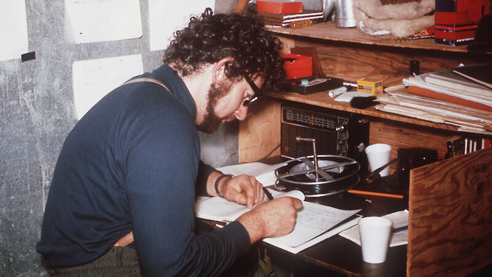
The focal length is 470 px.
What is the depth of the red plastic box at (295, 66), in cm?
212.3
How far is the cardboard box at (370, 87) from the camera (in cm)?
193.5
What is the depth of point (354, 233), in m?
1.45
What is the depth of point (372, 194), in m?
1.74
